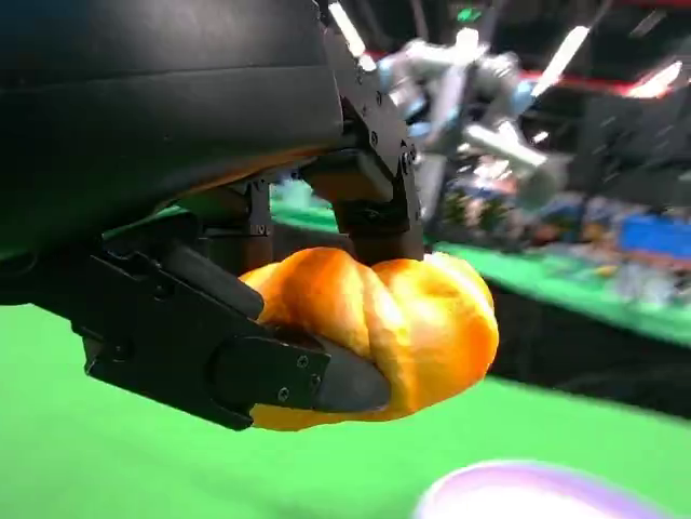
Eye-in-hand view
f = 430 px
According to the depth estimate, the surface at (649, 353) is 0.828m from the camera.
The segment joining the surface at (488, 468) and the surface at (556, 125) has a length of 3.823m.
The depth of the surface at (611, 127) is 2.224m.
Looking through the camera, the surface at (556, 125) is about 3.508m away.
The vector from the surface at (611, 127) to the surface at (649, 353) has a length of 1.835m.
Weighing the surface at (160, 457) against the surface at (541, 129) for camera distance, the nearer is the surface at (160, 457).
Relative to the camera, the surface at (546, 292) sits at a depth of 0.869m.
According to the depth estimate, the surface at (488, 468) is 0.281m from the camera.
